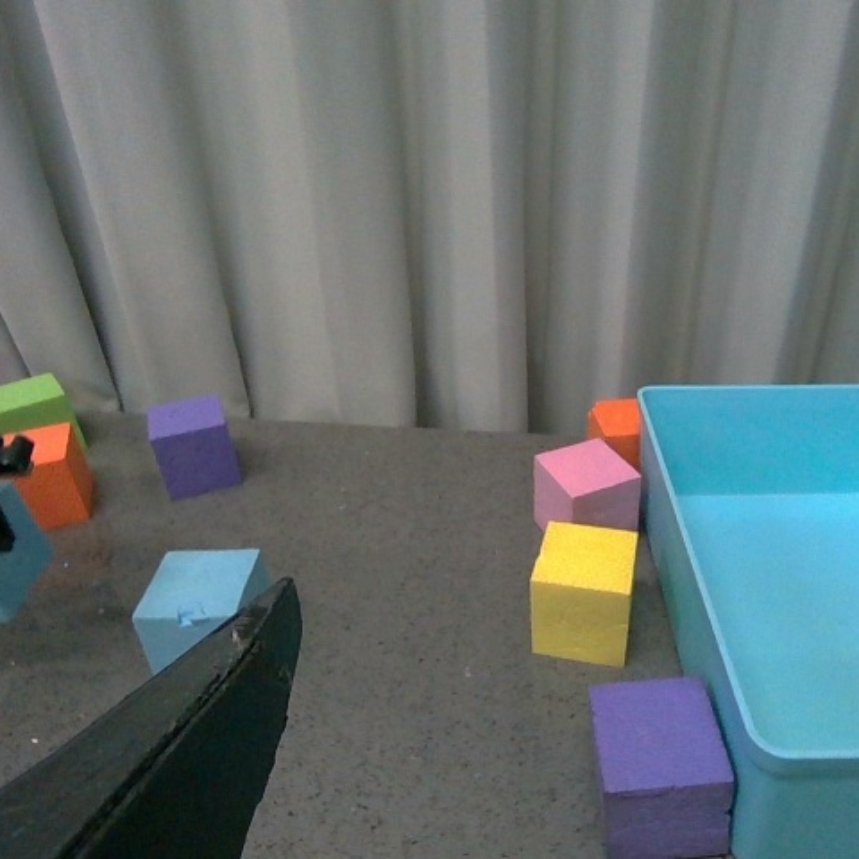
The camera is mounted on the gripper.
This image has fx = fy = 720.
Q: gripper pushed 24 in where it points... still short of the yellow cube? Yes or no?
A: no
